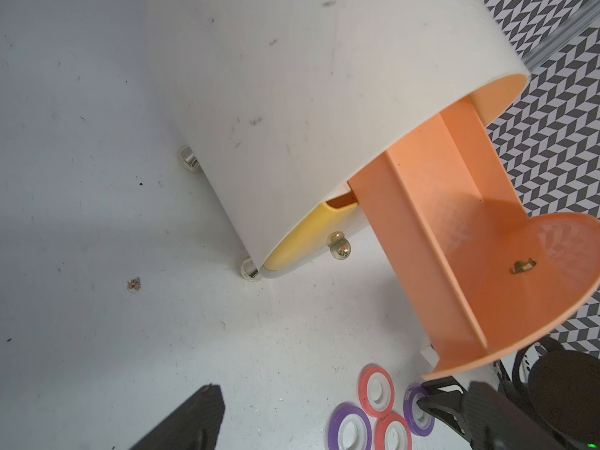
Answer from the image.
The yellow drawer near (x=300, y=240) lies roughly 81 mm from the fingertips.
